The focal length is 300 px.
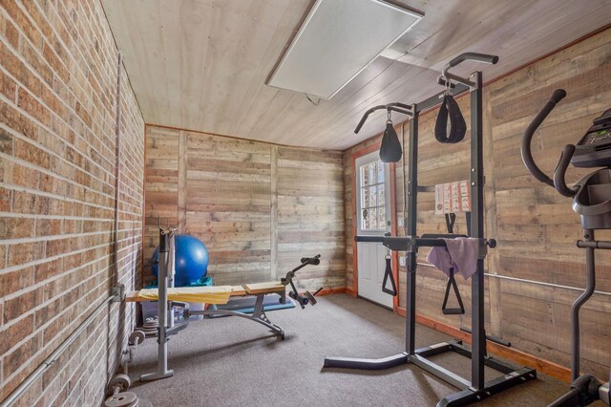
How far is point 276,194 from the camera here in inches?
177

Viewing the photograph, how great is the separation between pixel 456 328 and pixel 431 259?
122cm

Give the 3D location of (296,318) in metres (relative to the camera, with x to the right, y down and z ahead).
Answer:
(-0.11, 1.37, 3.56)

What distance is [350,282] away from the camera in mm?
4746

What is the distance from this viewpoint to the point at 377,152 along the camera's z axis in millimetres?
4180

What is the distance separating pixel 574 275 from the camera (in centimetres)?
209

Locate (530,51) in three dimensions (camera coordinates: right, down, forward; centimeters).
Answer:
(164, -111, 217)

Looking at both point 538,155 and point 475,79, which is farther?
point 538,155

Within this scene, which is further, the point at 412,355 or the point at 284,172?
the point at 284,172

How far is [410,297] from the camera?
2.46m

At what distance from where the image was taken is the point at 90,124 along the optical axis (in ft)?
5.24

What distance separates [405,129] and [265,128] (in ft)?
5.74

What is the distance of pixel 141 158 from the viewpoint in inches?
139

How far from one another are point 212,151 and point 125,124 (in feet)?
5.29

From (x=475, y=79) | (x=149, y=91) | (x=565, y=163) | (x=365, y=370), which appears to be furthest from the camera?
(x=149, y=91)

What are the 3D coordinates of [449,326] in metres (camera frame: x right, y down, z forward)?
(1.45, 1.24, 3.00)

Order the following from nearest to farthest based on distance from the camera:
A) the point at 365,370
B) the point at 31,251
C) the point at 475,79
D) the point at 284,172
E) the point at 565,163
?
the point at 31,251 → the point at 565,163 → the point at 475,79 → the point at 365,370 → the point at 284,172

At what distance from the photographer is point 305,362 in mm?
2447

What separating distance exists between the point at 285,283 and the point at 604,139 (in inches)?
93.3

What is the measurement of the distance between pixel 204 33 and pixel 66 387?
80.5 inches

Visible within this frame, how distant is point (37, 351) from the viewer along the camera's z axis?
3.42 ft

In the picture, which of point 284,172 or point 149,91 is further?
point 284,172

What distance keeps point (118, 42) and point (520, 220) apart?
10.8ft
